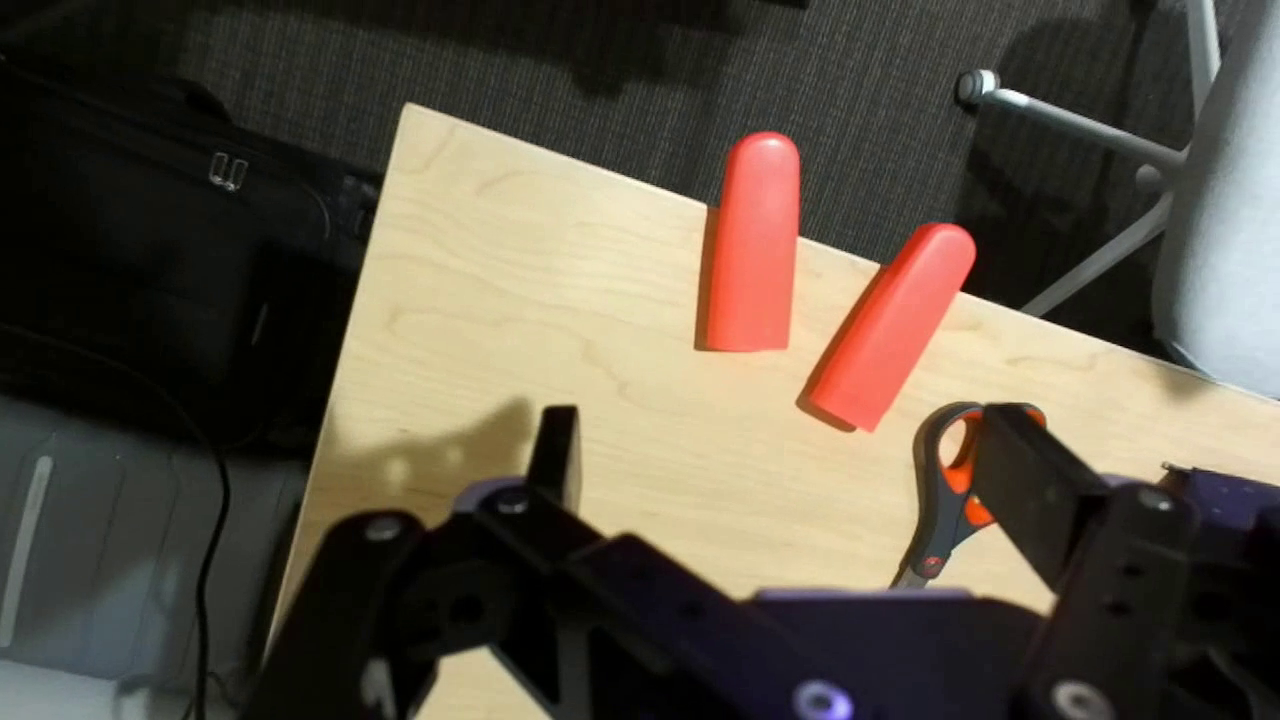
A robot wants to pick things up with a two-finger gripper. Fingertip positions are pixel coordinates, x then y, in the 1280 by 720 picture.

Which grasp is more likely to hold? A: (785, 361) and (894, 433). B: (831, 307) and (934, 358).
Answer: B

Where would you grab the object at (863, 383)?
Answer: [[850, 295], [931, 350]]

